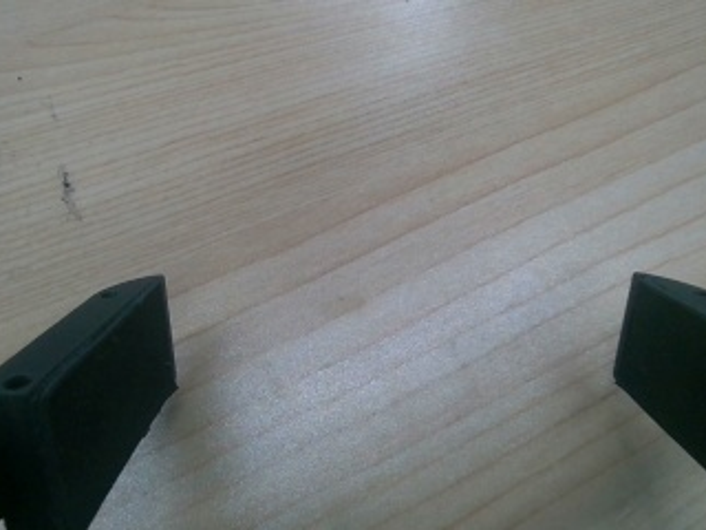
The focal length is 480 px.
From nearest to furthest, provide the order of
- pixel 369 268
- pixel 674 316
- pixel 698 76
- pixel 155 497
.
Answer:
pixel 674 316 → pixel 155 497 → pixel 369 268 → pixel 698 76

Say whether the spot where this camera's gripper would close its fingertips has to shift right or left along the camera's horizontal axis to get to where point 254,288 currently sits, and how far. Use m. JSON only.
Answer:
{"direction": "left", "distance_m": 0.030}

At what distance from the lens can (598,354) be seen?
0.352ft

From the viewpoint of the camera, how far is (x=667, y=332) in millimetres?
72

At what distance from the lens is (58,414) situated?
0.190 feet

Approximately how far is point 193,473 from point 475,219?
87 millimetres

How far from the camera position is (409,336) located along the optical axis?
108mm

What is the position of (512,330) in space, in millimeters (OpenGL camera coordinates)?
(36, -15, -110)

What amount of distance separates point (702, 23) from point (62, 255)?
203mm

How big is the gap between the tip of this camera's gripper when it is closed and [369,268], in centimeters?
0.8

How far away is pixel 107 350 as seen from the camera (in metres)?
0.07

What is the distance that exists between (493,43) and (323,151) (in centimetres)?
6.8

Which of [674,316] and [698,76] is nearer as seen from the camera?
[674,316]

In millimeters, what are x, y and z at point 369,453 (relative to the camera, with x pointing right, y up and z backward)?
(3, -39, -98)

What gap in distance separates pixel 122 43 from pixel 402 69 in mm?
89

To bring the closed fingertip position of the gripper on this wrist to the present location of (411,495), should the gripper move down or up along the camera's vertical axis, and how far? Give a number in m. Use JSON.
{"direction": "down", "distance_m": 0.038}

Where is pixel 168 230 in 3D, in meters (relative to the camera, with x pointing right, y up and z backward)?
(-0.046, 0.009, -0.120)

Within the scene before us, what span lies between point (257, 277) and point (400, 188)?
0.04 metres

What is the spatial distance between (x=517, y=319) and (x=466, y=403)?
0.02 metres

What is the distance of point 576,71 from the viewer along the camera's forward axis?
14.5 cm

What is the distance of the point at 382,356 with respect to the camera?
0.11 m

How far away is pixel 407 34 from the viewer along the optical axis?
0.15 metres

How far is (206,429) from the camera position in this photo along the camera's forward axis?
99 millimetres

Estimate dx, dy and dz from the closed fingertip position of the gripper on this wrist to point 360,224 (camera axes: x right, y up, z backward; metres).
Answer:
(-0.005, 0.018, -0.007)

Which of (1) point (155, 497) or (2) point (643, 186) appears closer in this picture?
(1) point (155, 497)

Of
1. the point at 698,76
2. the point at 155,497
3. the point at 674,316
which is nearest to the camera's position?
the point at 674,316
